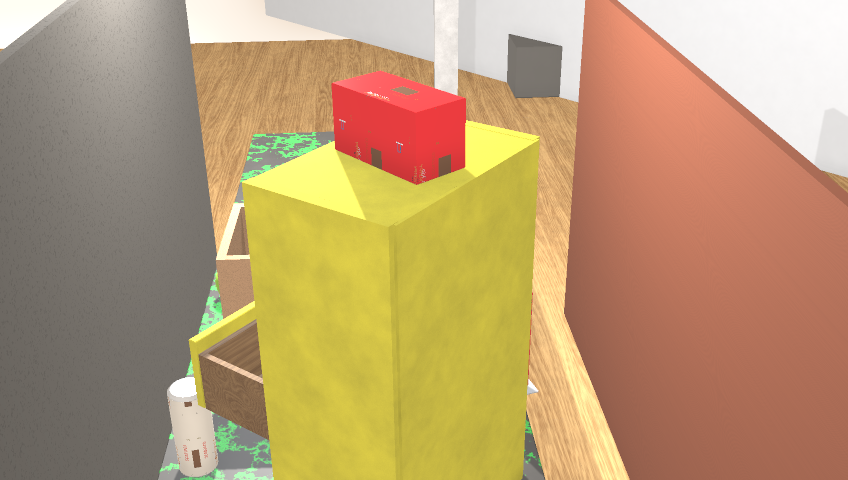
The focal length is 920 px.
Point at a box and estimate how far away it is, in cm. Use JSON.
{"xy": [400, 126], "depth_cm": 90.5}
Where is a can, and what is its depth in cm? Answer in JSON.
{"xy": [191, 430], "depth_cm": 121.4}
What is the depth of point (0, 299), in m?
1.092
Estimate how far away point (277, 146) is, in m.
2.383
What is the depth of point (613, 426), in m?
2.267
